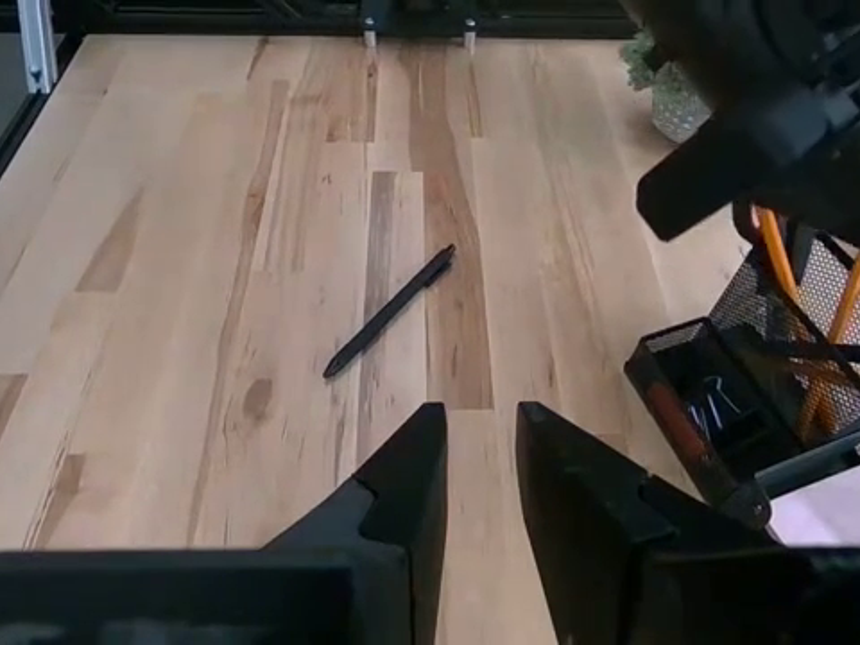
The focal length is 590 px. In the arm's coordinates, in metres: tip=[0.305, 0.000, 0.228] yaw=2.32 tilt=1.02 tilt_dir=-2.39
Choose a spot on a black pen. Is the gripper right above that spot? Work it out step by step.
Black pen: pixel (436, 267)
Going straight down, the gripper lands at: (457, 643)
Offset right in the picture ≈ -0.010 m
Offset up in the picture ≈ 0.246 m
Picture right, in the arm's axes = (cos(yaw), sin(yaw)) = (cos(2.32), sin(2.32)) = (-0.681, 0.732)
Picture up, in the arm's axes = (-sin(yaw), cos(yaw)) = (-0.732, -0.681)
Move = offset right × picture right + offset up × picture up = -0.010 × (-0.681, 0.732) + 0.246 × (-0.732, -0.681) = (-0.173, -0.175) m
Target = tip + move = (0.305, 0.000) + (-0.173, -0.175) = (0.132, -0.175) m
Length of the move = √((-0.173)² + (-0.175)²) = 0.246 m
Lined up (within 0.02 m)? 0.246 ≥ 0.02, so no
